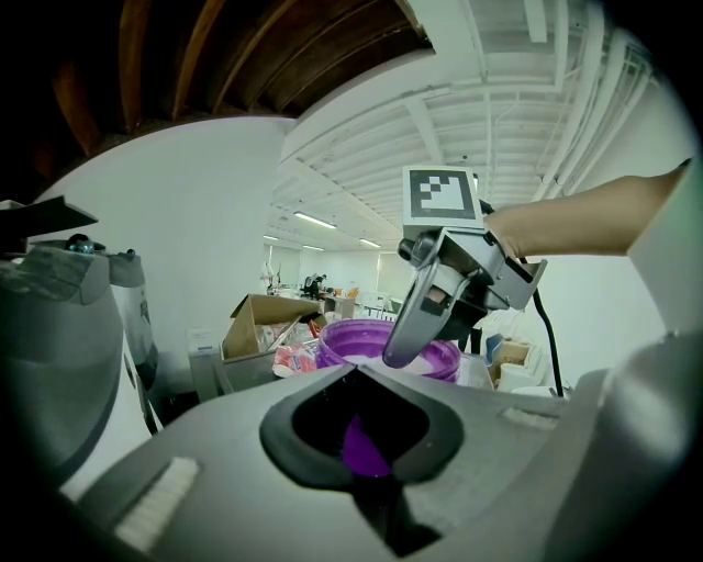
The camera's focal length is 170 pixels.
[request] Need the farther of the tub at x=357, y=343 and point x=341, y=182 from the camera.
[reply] point x=341, y=182
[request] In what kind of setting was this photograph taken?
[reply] It was taken in a bright indoor workspace with white walls and exposed ceiling beams.
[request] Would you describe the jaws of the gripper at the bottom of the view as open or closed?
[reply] The gripper appears to be closed or nearly closed.
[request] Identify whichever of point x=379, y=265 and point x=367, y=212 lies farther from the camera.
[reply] point x=379, y=265
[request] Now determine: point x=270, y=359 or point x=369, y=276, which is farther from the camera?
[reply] point x=369, y=276
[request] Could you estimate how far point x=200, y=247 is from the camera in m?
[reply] about 0.84 m
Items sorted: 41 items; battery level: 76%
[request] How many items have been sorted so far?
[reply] A total of 41 items have been sorted.
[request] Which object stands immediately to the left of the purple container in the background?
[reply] An open cardboard box holding assorted items.
